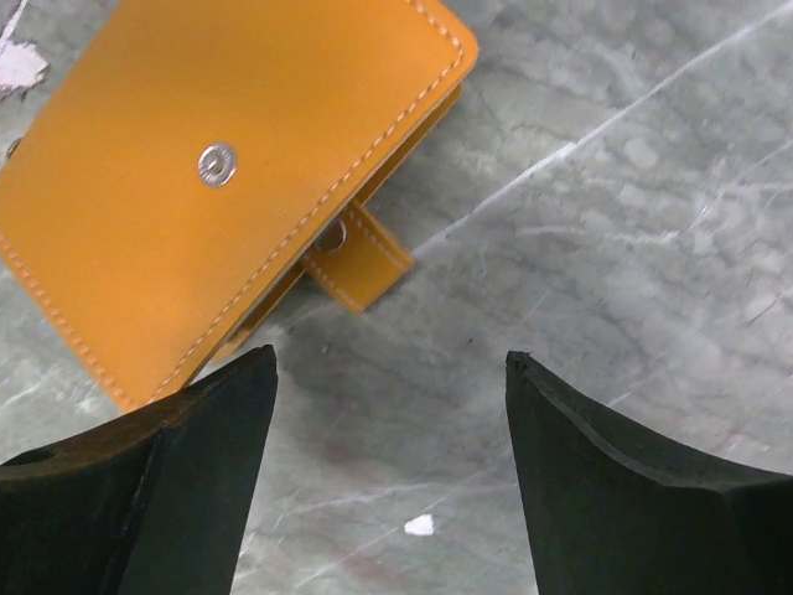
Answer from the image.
Operator check: the card holder near (x=232, y=120) left or right of TCP? -> left
What distance separates the card holder near (x=232, y=120) from the camera in centimetres? Just the number. -> 10.8
